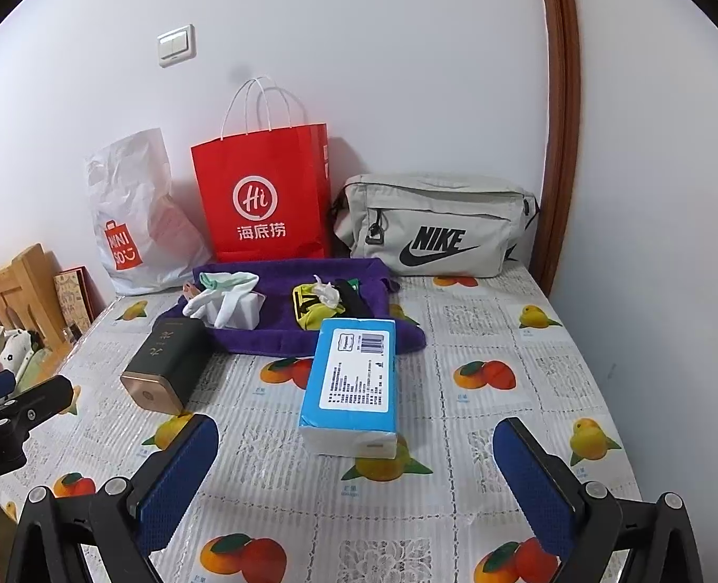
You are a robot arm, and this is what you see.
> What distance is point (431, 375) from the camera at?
I'd say 391 mm.
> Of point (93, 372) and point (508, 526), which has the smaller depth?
Point (508, 526) is nearer the lens.
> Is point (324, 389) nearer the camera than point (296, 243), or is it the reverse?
That's point (324, 389).
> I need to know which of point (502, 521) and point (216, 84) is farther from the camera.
Looks like point (216, 84).
